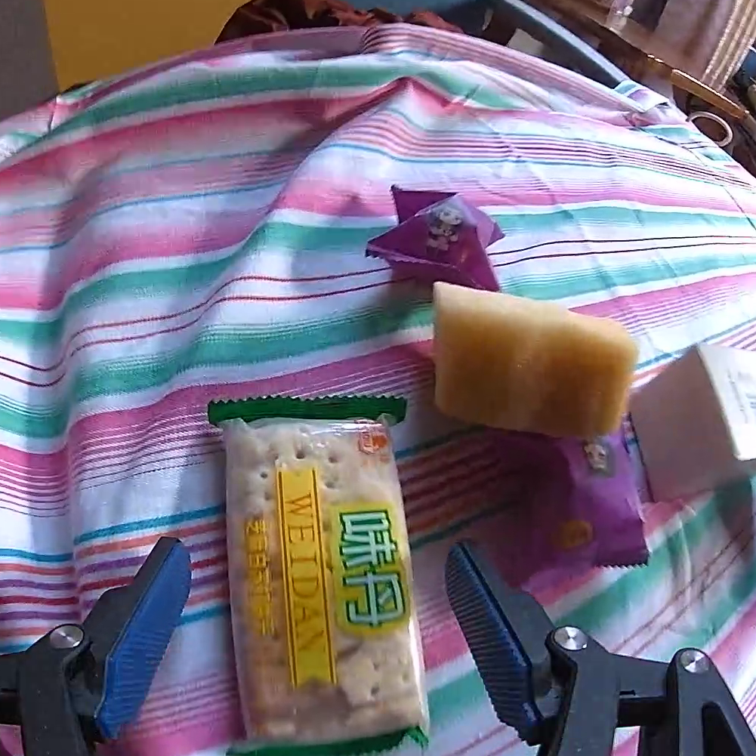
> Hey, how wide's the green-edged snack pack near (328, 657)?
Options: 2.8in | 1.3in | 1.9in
1.9in
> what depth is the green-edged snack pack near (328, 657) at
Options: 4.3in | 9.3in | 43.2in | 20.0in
4.3in
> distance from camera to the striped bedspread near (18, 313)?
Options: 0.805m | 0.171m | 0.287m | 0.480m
0.171m
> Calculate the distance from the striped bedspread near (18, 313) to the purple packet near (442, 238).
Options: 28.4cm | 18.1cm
18.1cm
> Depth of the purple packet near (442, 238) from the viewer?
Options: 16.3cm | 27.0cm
16.3cm
